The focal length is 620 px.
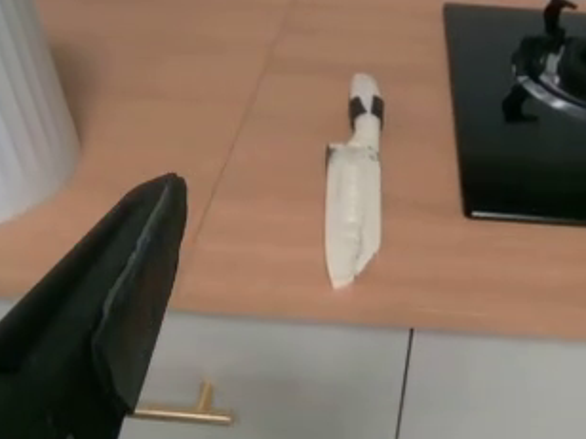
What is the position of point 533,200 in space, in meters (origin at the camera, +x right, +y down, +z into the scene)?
(0.194, -0.015, 0.482)

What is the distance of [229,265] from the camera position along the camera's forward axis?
44.0 cm

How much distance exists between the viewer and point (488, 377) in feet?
1.539

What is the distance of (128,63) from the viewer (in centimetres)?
65.7

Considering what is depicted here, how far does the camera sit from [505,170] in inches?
20.20

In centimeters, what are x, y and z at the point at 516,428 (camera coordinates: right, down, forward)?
(19.5, 18.3, 52.5)

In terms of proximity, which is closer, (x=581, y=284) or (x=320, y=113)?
(x=581, y=284)

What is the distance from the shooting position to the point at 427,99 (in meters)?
0.605

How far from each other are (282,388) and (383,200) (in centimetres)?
17.5

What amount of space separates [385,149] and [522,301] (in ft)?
0.623

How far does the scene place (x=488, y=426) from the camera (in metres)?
0.527

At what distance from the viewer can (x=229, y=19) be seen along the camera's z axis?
2.438 feet

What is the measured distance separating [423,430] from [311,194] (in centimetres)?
23.6

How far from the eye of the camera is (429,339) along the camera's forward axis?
438 mm

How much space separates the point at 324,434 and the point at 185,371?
14.7cm

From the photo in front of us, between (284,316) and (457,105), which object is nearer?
(284,316)

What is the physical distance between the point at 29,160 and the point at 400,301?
0.278 m

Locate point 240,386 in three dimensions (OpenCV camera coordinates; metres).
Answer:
(-0.040, 0.136, 0.519)

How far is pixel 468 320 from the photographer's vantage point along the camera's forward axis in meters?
0.409

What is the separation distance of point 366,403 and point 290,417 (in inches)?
2.79
